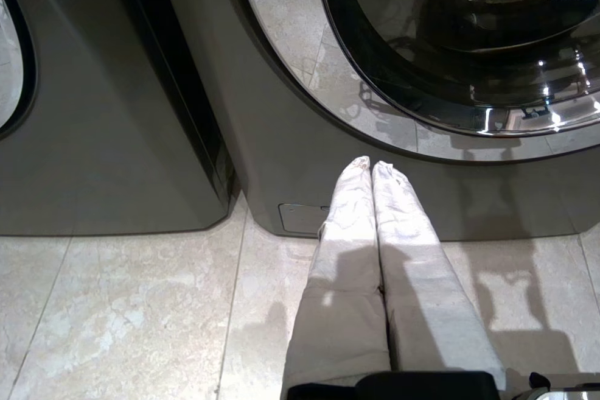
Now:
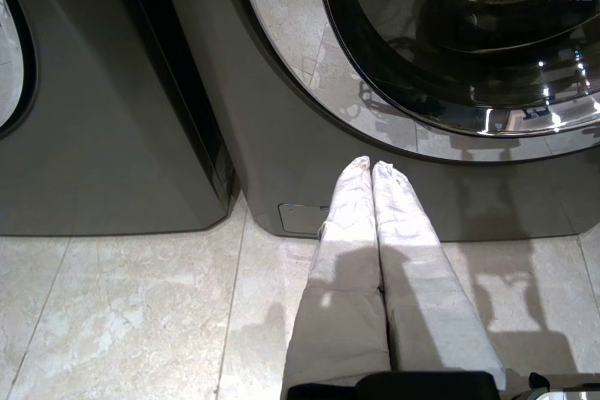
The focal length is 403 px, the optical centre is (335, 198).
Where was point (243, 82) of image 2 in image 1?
[242, 82]
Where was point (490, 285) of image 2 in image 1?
[491, 285]
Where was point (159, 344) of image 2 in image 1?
[160, 344]
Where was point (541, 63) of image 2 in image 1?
[541, 63]
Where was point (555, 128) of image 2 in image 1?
[555, 127]
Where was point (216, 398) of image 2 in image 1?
[217, 398]
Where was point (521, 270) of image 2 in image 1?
[522, 269]
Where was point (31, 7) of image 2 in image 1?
[30, 8]
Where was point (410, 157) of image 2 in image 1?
[410, 157]
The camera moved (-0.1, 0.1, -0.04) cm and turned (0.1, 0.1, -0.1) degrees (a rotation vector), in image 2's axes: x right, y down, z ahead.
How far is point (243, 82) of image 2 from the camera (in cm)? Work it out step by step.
Same point in image 1: (242, 82)
Lens distortion: small
Without the rotation = (242, 82) rotated by (-0.1, -0.1, 0.1) degrees = (242, 83)
Disparity in x = 242 - 243 = -1 px, too small to triangulate
Depth ≈ 42.1 cm
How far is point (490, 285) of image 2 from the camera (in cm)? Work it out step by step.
Same point in image 1: (491, 285)
Lens distortion: small
Without the rotation = (491, 285) rotated by (-0.1, -0.1, 0.1) degrees = (490, 286)
Disparity in y = 286 - 285 = 1 px, too small to triangulate
Depth ≈ 75.3 cm
